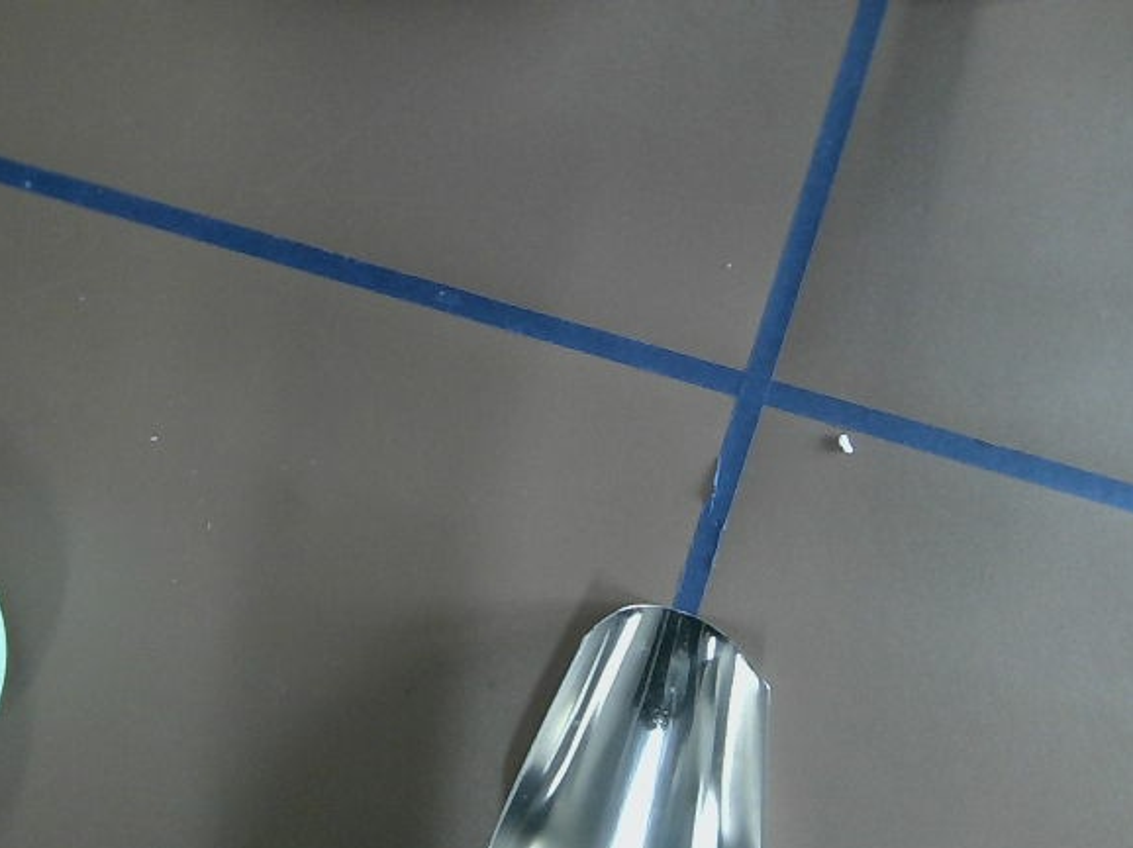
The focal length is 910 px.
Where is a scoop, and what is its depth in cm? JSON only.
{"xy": [630, 831], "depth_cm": 32.6}
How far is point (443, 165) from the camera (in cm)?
34.0
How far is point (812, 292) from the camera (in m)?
0.337
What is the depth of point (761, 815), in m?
0.336
